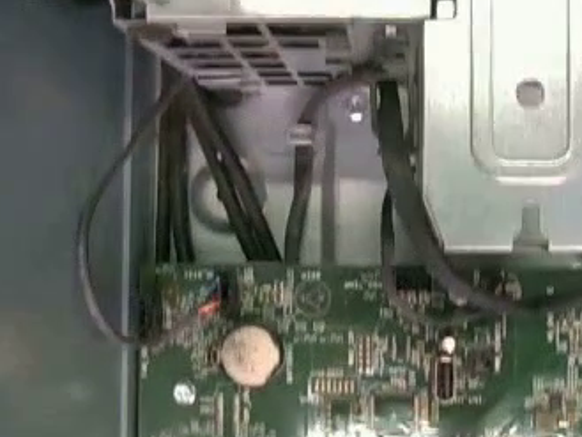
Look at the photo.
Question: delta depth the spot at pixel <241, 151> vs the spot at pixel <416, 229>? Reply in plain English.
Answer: Measured from the camera, the spot at pixel <241, 151> sits behind the spot at pixel <416, 229> by 3.8 in.

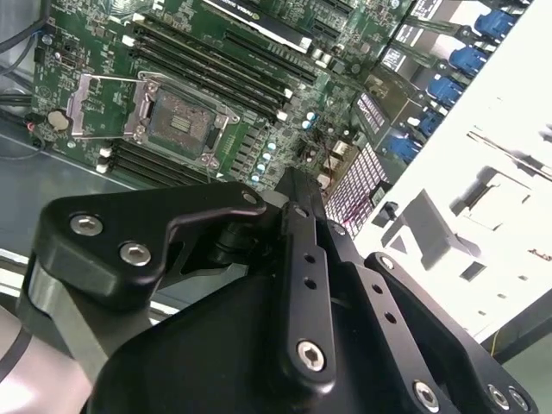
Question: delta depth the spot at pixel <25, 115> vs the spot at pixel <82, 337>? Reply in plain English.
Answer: Measured from the camera, the spot at pixel <25, 115> sits behind the spot at pixel <82, 337> by 11.6 in.

